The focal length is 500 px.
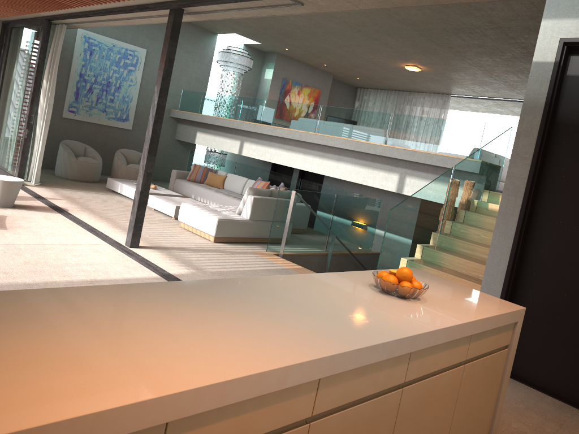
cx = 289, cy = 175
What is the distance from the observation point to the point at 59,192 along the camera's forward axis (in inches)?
344

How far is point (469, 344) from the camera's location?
2618mm

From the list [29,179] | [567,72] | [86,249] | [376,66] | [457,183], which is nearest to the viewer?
[567,72]

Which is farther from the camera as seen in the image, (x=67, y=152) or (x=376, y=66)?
(x=376, y=66)

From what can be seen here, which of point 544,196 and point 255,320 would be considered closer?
point 255,320

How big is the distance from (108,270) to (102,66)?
26.3ft

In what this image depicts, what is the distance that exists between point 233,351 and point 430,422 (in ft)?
4.52

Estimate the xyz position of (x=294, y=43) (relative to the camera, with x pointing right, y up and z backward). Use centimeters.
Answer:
(13, 346, -1316)

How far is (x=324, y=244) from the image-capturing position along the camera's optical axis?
838cm

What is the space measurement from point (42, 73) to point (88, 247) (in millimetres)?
4761

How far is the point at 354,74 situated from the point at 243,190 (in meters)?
7.08

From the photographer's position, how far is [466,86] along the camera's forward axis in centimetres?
1408

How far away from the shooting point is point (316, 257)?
813cm

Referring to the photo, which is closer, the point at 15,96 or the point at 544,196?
the point at 544,196

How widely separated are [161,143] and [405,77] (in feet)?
23.8

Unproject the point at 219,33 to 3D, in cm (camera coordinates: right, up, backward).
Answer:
(-194, 392, -1377)

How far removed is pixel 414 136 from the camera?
838cm

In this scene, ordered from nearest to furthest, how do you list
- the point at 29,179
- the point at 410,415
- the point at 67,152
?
the point at 410,415
the point at 29,179
the point at 67,152

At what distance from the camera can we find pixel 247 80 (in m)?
15.0

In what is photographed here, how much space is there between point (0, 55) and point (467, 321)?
1089cm

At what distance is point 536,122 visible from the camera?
14.4 ft

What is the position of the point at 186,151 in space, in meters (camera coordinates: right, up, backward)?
(-2.87, 0.67, -13.92)

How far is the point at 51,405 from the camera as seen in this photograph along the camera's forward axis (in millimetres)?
1117
